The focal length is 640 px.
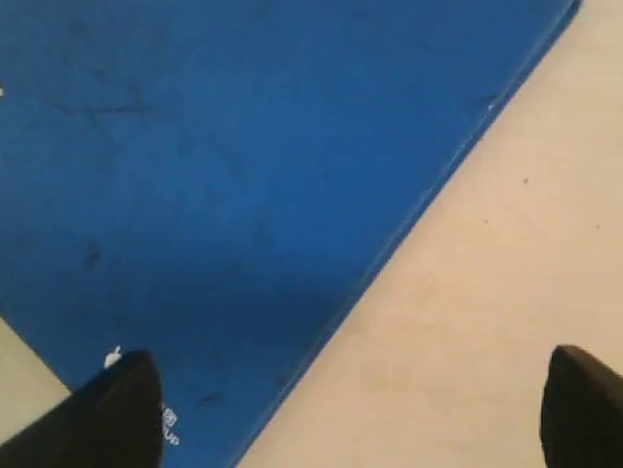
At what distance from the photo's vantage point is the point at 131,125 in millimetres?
196

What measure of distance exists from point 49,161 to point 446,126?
0.439 ft

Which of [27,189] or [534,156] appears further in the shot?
[27,189]

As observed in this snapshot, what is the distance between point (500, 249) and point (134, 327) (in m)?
0.118

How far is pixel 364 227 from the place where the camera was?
0.536 feet

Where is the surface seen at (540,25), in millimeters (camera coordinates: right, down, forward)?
(49, -45, 135)

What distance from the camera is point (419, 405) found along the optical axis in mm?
174

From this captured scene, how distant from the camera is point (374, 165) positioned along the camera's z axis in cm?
15.9

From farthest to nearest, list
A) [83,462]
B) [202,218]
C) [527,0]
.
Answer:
[202,218]
[527,0]
[83,462]

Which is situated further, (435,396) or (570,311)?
(435,396)

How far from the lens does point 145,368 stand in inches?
4.35

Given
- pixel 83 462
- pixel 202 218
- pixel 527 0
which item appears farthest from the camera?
pixel 202 218

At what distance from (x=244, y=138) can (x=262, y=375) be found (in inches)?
2.67

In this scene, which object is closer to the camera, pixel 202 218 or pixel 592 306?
pixel 592 306

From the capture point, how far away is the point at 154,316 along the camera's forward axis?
0.664 ft

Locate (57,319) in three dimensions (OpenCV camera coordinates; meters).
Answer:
(-0.086, 0.029, 0.224)

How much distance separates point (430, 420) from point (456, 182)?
0.065m

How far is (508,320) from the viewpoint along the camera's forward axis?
15.8cm

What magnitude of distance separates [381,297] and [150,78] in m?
0.092

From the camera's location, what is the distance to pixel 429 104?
0.150 m

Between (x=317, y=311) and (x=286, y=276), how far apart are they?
0.51 inches

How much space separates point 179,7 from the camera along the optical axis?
181mm

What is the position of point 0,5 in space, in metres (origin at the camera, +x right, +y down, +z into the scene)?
(-0.101, -0.074, 0.215)
